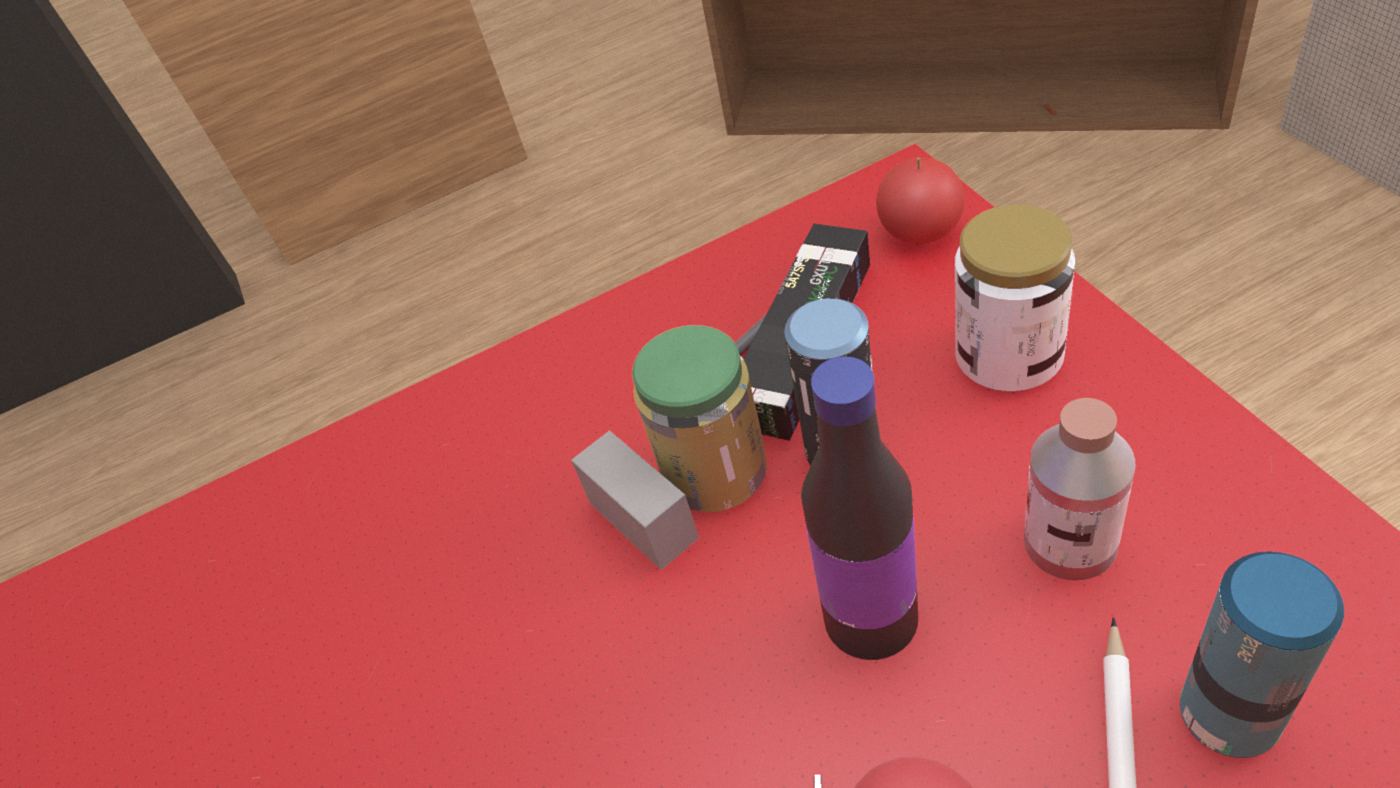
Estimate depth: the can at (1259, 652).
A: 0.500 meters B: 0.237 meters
A
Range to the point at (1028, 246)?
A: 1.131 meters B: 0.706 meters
B
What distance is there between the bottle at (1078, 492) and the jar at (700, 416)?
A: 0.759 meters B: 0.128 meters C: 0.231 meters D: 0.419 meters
C
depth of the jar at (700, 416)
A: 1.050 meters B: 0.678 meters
B
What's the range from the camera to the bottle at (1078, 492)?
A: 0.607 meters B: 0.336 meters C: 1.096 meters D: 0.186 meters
A
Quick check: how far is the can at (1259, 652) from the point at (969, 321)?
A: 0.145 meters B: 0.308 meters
B
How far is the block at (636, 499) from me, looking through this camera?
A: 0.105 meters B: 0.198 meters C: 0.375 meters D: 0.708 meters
D
